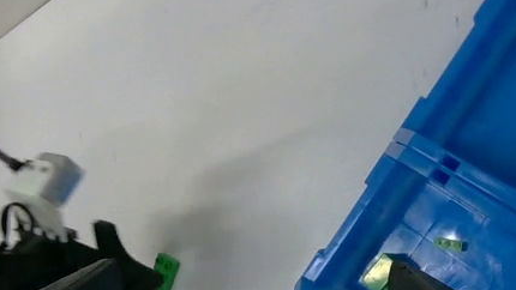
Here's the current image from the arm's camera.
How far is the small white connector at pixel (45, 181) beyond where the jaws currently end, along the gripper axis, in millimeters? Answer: 186
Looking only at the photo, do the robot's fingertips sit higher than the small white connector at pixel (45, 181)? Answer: no
